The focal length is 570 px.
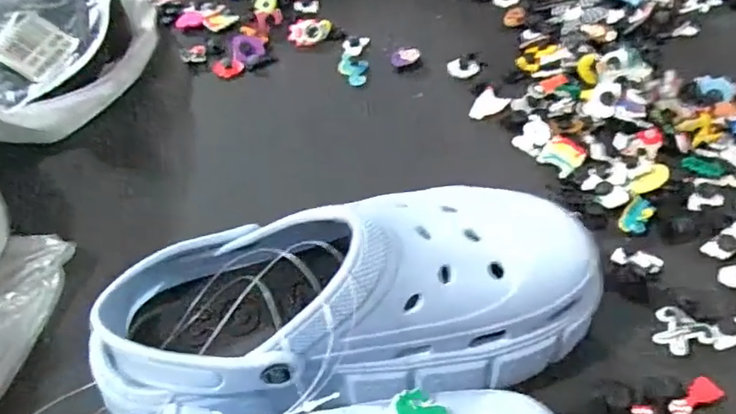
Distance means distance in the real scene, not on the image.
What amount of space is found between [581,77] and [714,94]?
9.6 centimetres

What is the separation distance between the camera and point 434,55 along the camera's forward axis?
0.536 m

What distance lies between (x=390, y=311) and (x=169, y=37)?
1.391ft

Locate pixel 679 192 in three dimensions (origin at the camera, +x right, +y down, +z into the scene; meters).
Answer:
(0.208, -0.008, 0.413)

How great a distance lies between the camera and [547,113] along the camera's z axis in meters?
0.462

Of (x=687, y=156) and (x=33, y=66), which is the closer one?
(x=33, y=66)

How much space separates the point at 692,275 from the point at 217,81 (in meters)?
0.398

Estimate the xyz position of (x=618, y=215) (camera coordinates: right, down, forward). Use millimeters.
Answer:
(165, 7, 402)

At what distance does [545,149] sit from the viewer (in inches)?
17.67

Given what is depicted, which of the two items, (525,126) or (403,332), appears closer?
(403,332)

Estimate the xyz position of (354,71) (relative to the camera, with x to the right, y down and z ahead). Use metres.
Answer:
(-0.014, -0.119, 0.525)

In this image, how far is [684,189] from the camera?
16.31 inches

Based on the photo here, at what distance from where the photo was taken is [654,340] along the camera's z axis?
342 mm

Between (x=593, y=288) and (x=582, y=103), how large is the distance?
21.4 centimetres

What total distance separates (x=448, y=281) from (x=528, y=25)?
372 millimetres

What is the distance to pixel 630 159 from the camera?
0.434m

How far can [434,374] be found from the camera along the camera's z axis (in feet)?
0.924

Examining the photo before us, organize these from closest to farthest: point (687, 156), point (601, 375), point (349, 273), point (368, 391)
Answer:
point (349, 273) → point (368, 391) → point (601, 375) → point (687, 156)

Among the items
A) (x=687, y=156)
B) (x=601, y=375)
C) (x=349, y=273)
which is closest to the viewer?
(x=349, y=273)

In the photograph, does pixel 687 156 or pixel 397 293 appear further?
pixel 687 156

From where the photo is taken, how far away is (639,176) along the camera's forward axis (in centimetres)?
41.7

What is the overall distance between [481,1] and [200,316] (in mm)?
452

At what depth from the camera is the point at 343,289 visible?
23.9 cm
